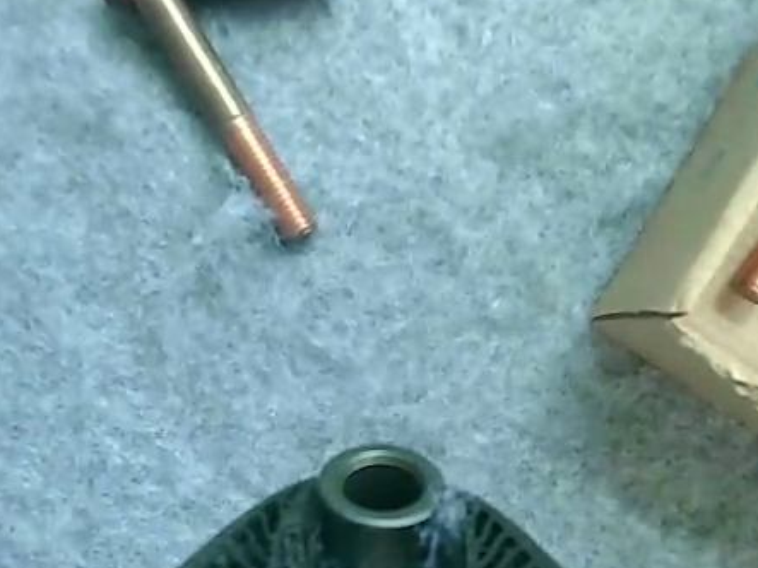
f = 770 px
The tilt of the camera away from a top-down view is 5 deg.
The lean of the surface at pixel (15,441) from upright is 90 deg.
